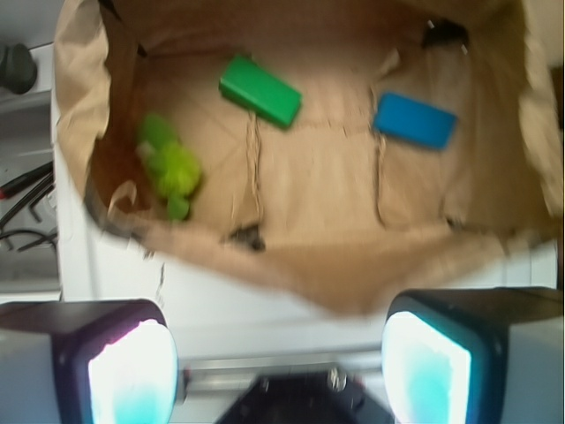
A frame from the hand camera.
Planning a pinch grasp on the blue block at [404, 118]: how wide is it?
Maybe 3.3 cm.
How long is the blue block at [404, 118], as best you can tell?
Roughly 6.5 cm at its longest.
